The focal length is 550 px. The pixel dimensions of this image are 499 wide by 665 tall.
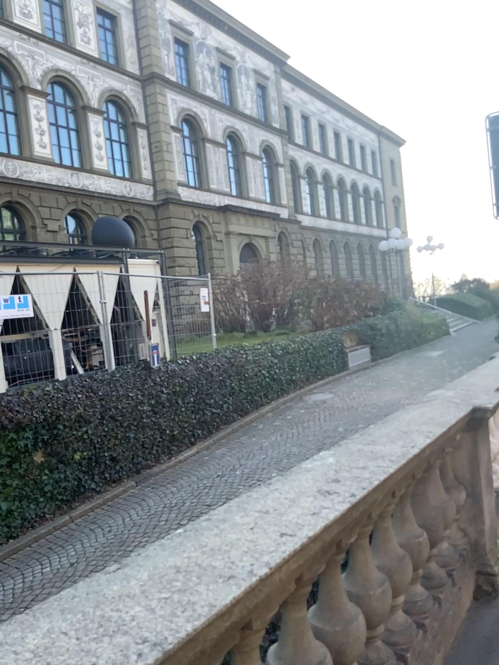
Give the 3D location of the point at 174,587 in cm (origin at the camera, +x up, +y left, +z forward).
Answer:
(-49, 14, 103)

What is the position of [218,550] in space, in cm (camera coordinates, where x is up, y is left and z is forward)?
(-49, 7, 118)

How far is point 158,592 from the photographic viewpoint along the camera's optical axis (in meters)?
1.01

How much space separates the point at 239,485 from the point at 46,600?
2.42 ft

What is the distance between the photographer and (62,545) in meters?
1.28

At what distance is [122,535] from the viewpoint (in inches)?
51.5

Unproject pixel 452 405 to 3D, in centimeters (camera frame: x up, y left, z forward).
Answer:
(-41, -104, 279)

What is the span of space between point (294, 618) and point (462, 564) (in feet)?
6.01

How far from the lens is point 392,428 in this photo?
234 cm

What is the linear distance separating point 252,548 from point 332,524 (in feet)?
0.89

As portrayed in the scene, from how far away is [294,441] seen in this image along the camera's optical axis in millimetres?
2248

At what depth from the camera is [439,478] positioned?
2.72m

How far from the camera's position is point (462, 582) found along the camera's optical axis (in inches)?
109

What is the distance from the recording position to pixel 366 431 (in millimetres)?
2328

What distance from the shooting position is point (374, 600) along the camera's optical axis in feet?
6.30
